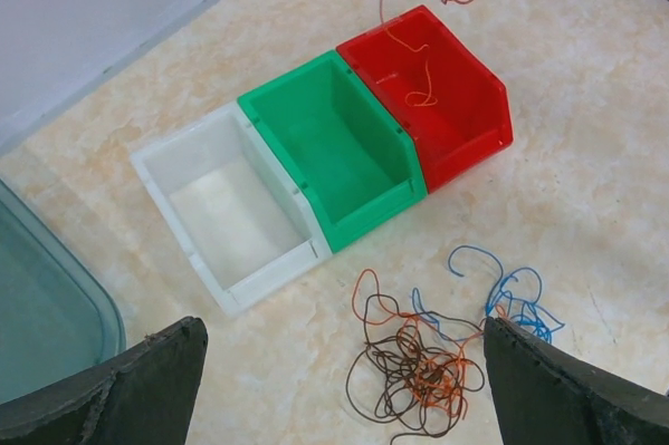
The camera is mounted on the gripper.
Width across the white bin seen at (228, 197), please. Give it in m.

0.118 m

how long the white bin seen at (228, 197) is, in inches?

7.2 in

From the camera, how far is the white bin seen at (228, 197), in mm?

538 mm

